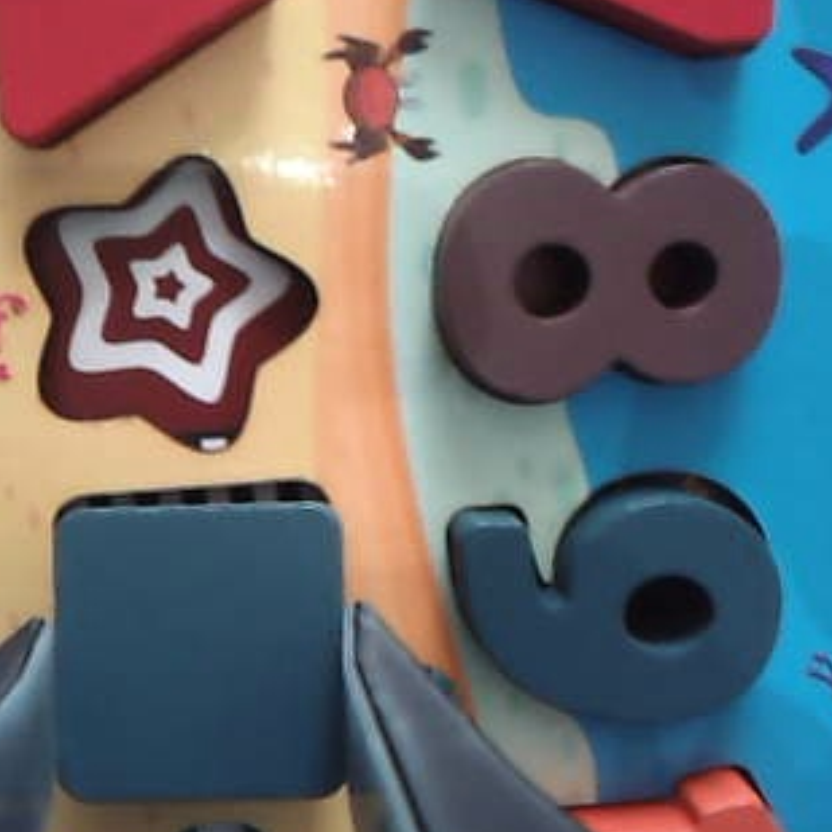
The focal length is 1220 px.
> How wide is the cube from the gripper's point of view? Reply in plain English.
Around 31 mm across.
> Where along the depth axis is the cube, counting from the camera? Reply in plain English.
131 mm, roughly.
